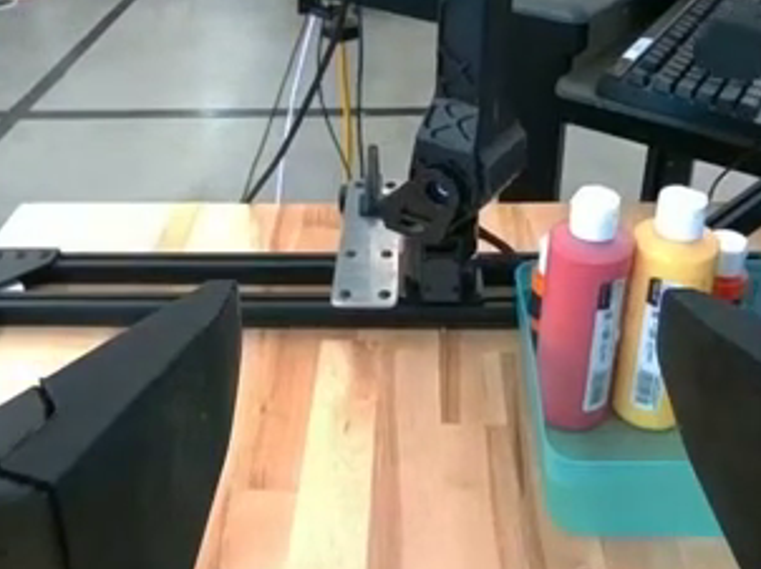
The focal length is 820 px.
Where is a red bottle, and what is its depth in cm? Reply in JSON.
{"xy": [583, 321], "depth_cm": 48.4}
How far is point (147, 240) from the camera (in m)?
0.723
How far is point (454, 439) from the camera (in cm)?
52.7
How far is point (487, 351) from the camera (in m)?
0.597
